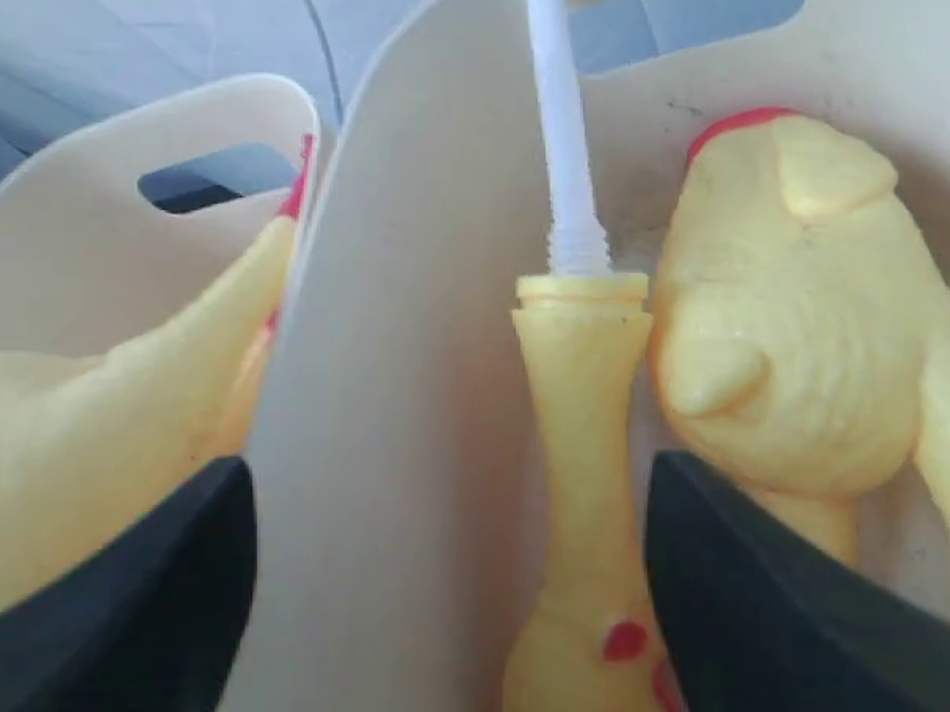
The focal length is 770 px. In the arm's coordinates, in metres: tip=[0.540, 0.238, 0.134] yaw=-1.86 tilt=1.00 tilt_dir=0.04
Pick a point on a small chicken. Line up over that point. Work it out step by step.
Small chicken: at (803, 347)
Where the gripper would land: (630, 631)
Error right in the image ≈ 0.058 m
Error up in the image ≈ 0.059 m
Image right, in the arm's axes = (cos(yaw), sin(yaw)) = (cos(-1.86), sin(-1.86)) = (-0.285, -0.958)
Image up, in the arm's axes = (-sin(yaw), cos(yaw)) = (0.958, -0.285)
Move = error right * image right + error up * image up = 0.058 * (-0.285, -0.958) + 0.059 * (0.958, -0.285) = (0.040, -0.072) m
New position = tip + move = (0.540, 0.238) + (0.040, -0.072) = (0.580, 0.166) m
Length of the move = sqrt(0.040^2 + (-0.072)^2) = 0.082 m
Lined up before the move (within 0.02 m)? 0.082 >= 0.02, so no
